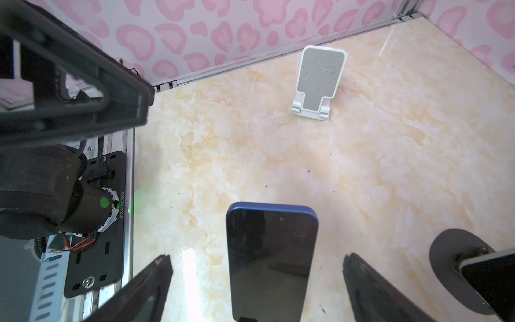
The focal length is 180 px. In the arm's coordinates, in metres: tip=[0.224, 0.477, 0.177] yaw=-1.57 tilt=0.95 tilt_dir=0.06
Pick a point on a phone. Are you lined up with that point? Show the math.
Phone: at (270, 231)
Where the gripper would land if it went straight down: (260, 263)
Gap right in the image ≈ 0.010 m
Gap up in the image ≈ 0.020 m
Image right, in the arm's axes = (cos(yaw), sin(yaw)) = (cos(-1.57), sin(-1.57)) = (0.001, -1.000)
Image up, in the arm's axes = (-sin(yaw), cos(yaw)) = (1.000, 0.001)
Move = gap right × image right + gap up × image up = 0.010 × (0.001, -1.000) + 0.020 × (1.000, 0.001) = (0.020, -0.010) m
New position = tip + move = (0.224, 0.477) + (0.020, -0.010) = (0.244, 0.467) m
Distance to move = √(0.020² + (-0.010)²) = 0.022 m
Lined up (within 0.02 m)? 0.022 ≥ 0.02, so no
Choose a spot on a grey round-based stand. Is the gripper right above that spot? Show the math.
Grey round-based stand: at (456, 245)
Where the gripper would land if it went straight down: (260, 263)
Gap right in the image ≈ 0.252 m
Gap up in the image ≈ 0.017 m
Image right, in the arm's axes = (cos(yaw), sin(yaw)) = (cos(-1.57), sin(-1.57)) = (0.001, -1.000)
Image up, in the arm's axes = (-sin(yaw), cos(yaw)) = (1.000, 0.001)
Move = gap right × image right + gap up × image up = 0.252 × (0.001, -1.000) + 0.017 × (1.000, 0.001) = (0.017, -0.252) m
New position = tip + move = (0.224, 0.477) + (0.017, -0.252) = (0.241, 0.225) m
Distance to move = √(0.017² + (-0.252)²) = 0.253 m
Lined up (within 0.02 m)? 0.253 ≥ 0.02, so no
